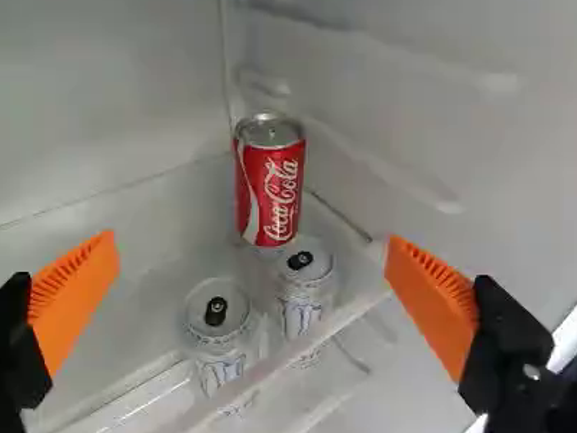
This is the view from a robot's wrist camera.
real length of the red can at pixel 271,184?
About 11.2 cm.
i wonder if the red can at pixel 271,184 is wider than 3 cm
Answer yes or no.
yes
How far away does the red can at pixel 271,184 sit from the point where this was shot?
Looks like 26.0 cm.
